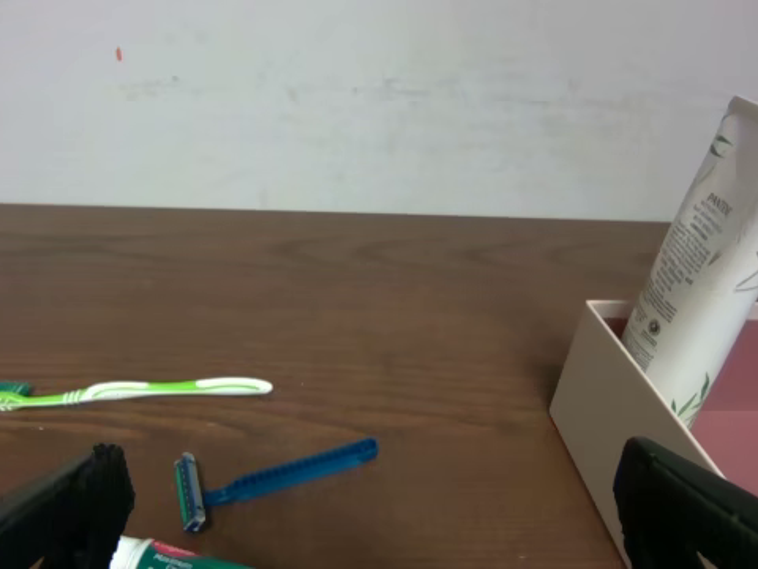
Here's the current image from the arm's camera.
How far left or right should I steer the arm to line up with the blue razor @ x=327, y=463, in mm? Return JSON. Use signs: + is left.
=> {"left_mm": 19}
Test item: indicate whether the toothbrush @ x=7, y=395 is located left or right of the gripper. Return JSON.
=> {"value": "left"}
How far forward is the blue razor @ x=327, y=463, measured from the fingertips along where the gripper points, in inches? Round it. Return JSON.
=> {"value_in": 6}
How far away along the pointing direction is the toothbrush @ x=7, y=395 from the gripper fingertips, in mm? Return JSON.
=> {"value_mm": 193}
